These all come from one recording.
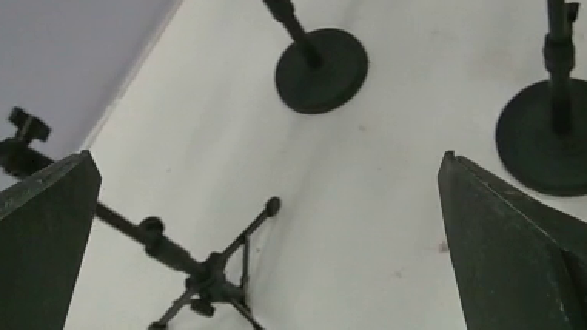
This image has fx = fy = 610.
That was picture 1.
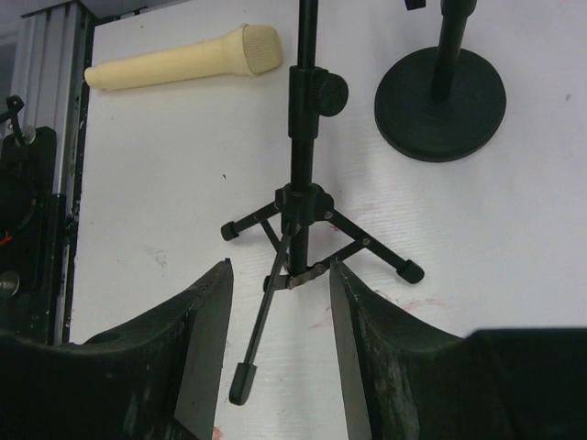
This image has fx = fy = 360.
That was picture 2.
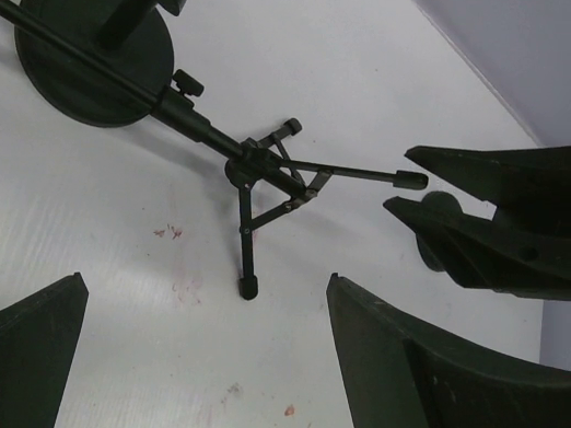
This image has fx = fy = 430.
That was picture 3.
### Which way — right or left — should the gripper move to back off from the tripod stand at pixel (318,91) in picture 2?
left

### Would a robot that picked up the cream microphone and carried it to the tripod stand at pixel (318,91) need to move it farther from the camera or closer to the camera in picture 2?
closer

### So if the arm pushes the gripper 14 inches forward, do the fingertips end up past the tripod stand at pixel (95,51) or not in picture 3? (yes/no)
Yes

